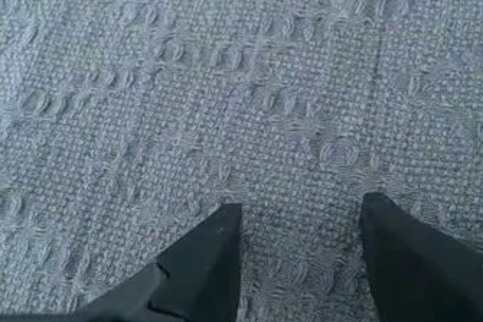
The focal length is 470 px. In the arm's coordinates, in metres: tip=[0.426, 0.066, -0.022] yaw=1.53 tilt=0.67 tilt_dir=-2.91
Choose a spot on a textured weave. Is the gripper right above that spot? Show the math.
Textured weave: at (129, 52)
Where the gripper would land: (311, 228)
Offset right in the image ≈ -0.051 m
Offset up in the image ≈ 0.051 m
Image right, in the arm's axes = (cos(yaw), sin(yaw)) = (cos(1.53), sin(1.53)) = (0.041, 0.999)
Image up, in the arm's axes = (-sin(yaw), cos(yaw)) = (-0.999, 0.041)
Move = offset right * image right + offset up * image up = -0.051 * (0.041, 0.999) + 0.051 * (-0.999, 0.041) = (-0.053, -0.049) m
New position = tip + move = (0.426, 0.066) + (-0.053, -0.049) = (0.373, 0.017) m
Distance to move = sqrt((-0.053)^2 + (-0.049)^2) = 0.072 m
Lined up (within 0.02 m)? 0.072 >= 0.02, so no
